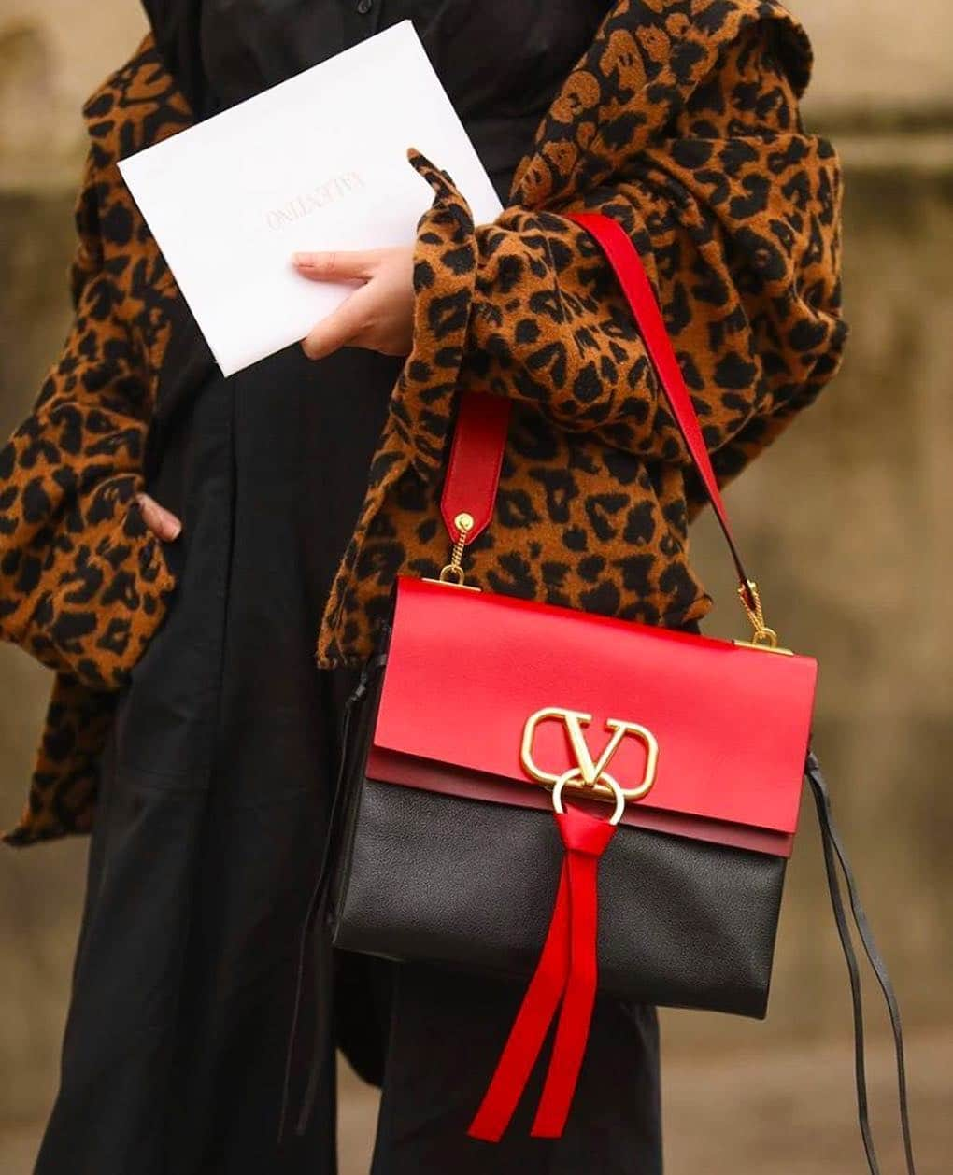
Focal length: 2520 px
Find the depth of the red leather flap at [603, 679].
1.62 m.
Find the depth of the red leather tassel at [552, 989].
1.60 m.
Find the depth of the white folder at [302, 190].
1.66 m.
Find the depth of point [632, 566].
1.67 m.
